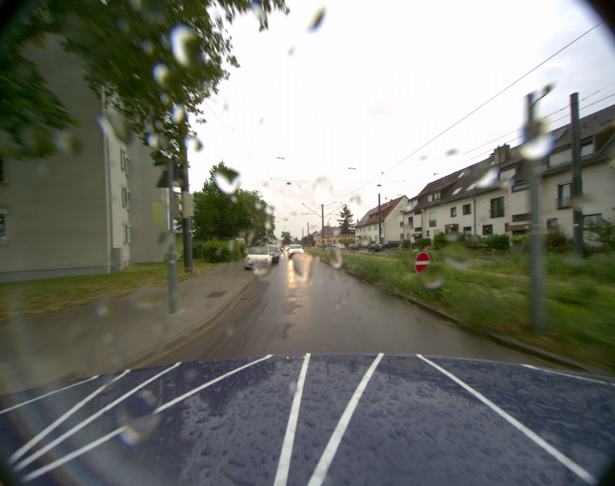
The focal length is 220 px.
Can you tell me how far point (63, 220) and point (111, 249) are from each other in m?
2.24

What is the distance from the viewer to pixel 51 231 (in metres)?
10.4

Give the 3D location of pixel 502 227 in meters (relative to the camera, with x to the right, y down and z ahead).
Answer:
(20.09, -1.88, 22.36)

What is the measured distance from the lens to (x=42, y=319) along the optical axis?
499cm

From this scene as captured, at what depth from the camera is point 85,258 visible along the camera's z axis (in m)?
11.0

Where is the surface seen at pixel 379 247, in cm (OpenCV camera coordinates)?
(1147, 28, 3495)

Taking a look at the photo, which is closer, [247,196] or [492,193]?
[492,193]

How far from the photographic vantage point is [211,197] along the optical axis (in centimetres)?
2428

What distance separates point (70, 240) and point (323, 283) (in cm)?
1268

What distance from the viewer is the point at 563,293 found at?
20.9ft

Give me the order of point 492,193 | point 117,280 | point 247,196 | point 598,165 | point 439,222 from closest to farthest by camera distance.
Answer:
point 117,280
point 598,165
point 492,193
point 439,222
point 247,196

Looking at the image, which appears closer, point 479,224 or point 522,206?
point 522,206

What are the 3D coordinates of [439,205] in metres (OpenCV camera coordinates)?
(19.01, -5.82, 31.46)

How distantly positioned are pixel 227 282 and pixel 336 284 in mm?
4918

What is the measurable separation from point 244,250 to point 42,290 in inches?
735

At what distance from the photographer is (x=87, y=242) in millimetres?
11020

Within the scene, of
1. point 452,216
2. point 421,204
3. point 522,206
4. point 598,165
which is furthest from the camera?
point 421,204

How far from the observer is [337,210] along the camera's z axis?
103 ft

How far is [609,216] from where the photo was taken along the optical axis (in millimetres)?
14959

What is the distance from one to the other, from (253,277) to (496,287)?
10146mm

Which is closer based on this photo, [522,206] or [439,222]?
[522,206]

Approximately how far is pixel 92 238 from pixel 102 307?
786 centimetres

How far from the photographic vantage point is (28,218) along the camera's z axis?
999cm
